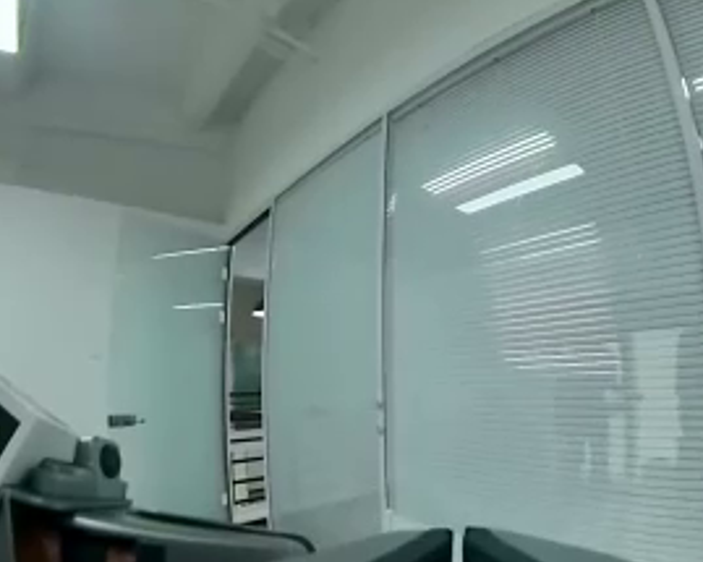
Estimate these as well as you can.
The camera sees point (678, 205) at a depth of 69 centimeters.
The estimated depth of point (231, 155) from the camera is 369 centimeters.
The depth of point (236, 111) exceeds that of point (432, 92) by 197 centimeters.
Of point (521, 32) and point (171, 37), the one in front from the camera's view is point (521, 32).
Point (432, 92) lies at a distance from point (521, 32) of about 42 centimeters.
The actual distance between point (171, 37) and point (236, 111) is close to 89 centimeters.
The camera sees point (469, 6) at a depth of 144 centimeters.
